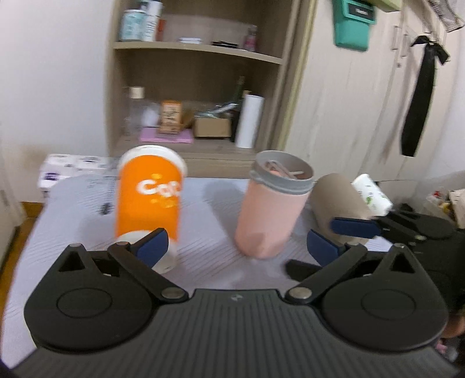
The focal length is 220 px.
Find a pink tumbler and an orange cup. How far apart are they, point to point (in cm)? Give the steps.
Pink tumbler: pixel (278, 189), depth ~ 17.9 cm
Orange cup: pixel (152, 172), depth ~ 21.9 cm
Difference in the image plane ~ 12.5 cm
Depth difference = 21.9 - 17.9 = 4.0 cm
Distance = sqrt(difference in the image plane**2 + depth difference**2) = sqrt(12.5**2 + 4.0**2) = 13.1 cm
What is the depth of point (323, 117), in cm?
58.0
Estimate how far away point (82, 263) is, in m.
0.068
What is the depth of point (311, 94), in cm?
53.3
